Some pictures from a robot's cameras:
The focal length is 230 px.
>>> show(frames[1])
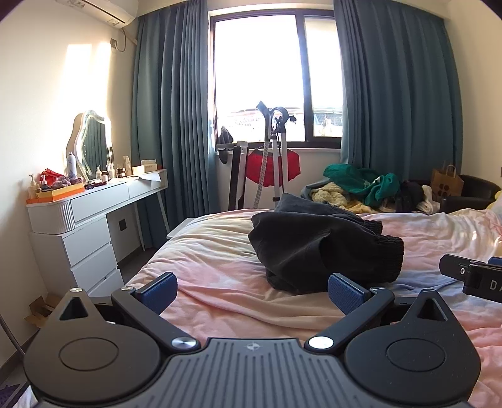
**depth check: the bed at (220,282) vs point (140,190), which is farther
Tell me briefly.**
Point (140,190), I'd say.

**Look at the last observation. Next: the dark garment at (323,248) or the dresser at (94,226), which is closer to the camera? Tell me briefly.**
The dark garment is closest.

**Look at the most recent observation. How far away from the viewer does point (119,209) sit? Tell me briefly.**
Its depth is about 182 cm.

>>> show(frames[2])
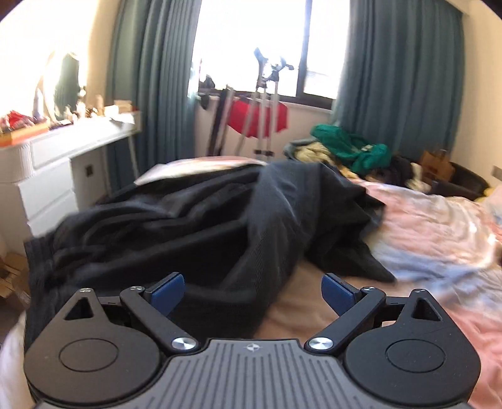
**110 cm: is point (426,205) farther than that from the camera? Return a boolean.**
false

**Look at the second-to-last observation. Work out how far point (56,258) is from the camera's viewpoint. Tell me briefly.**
Looks like 88 cm.

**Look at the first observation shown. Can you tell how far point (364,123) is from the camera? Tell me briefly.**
It's about 164 cm away.

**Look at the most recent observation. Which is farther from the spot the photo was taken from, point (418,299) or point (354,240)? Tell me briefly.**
point (354,240)

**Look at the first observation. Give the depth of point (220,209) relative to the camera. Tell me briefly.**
Its depth is about 208 cm.

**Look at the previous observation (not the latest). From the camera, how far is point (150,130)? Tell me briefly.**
I'd estimate 187 cm.

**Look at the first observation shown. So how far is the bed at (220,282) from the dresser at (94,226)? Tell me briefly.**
Close to 101 cm.

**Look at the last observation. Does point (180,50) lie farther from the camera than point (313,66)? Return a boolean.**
false

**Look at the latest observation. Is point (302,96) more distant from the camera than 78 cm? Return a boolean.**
true

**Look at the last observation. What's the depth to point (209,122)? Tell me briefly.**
Somewhere near 172 cm.

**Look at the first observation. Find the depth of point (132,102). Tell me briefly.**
Looks like 181 cm.

